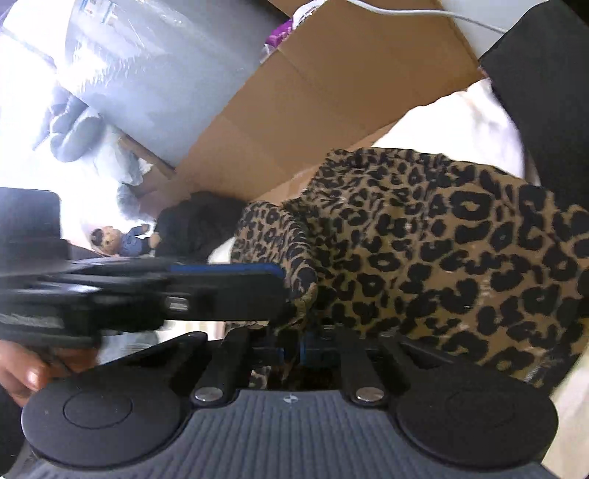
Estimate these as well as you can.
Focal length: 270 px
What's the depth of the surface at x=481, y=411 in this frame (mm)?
46 millimeters
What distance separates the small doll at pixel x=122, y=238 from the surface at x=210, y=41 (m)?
0.76 meters
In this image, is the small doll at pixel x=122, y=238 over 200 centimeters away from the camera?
no
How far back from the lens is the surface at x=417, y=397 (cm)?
6 centimeters
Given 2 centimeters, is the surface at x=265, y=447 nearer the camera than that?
no
